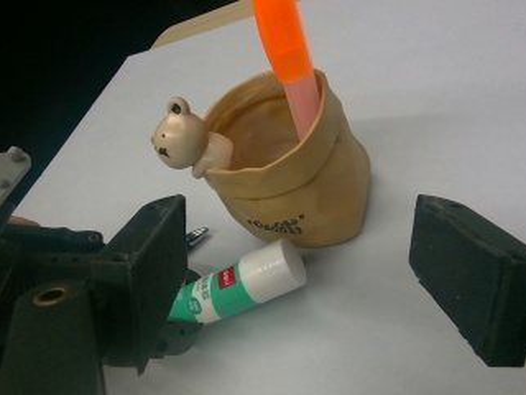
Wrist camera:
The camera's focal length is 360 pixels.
<question>If you stretched a string from the pen holder at (x=293, y=176) straight to pixel (x=67, y=257), how long would it be? Use m.</question>
<answer>0.130 m</answer>
<question>Please tell me the depth of the pen holder at (x=293, y=176) as seen from the camera. Use m.</question>
<answer>0.152 m</answer>
<question>Relative to pixel (x=175, y=265), how far back does pixel (x=368, y=55) sit? Use m.</question>
<answer>0.184 m</answer>
<question>State how much farther from the camera pixel (x=67, y=257) is than pixel (x=286, y=192). Use m.</question>
<answer>0.031 m</answer>
